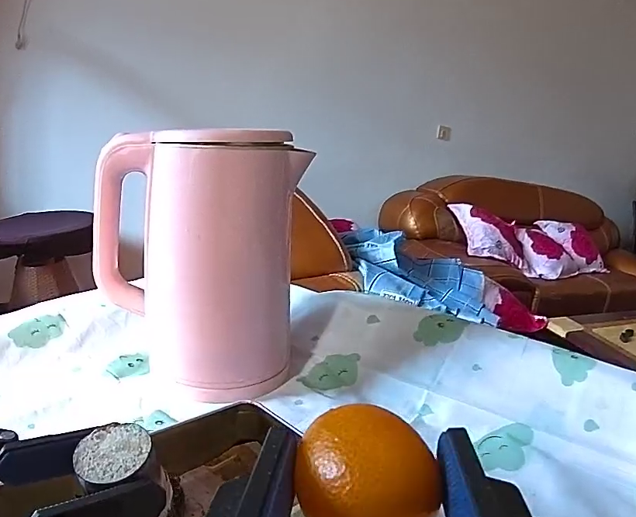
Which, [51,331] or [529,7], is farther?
[529,7]

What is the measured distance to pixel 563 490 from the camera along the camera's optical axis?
0.958 feet

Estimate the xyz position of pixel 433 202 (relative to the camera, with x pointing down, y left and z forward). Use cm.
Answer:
(-32.1, -64.9, 263.2)

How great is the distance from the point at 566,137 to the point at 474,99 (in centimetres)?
97.0

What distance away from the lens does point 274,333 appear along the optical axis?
42.0cm

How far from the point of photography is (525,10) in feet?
9.468

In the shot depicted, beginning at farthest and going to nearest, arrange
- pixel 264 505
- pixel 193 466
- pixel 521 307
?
pixel 521 307
pixel 193 466
pixel 264 505

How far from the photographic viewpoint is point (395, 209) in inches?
106.49

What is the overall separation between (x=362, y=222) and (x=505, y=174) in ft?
3.778

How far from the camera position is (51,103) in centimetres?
203.5

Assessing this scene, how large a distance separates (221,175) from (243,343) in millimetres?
141

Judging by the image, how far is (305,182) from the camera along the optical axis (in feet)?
8.752

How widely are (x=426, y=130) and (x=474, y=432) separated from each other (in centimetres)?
271.5

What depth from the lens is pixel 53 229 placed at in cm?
180.5

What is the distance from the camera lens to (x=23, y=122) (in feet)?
6.543

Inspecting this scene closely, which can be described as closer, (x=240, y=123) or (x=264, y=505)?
(x=264, y=505)

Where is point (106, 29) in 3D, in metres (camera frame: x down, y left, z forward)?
(-1.179, 1.079, 2.044)

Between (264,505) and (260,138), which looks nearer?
(264,505)

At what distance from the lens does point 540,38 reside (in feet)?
9.815

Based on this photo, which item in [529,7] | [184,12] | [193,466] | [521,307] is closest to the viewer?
[193,466]

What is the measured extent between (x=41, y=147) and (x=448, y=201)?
2.254 m

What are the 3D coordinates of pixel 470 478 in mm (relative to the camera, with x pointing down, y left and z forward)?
(45, -31, 88)

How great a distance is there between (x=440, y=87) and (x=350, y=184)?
87.1cm
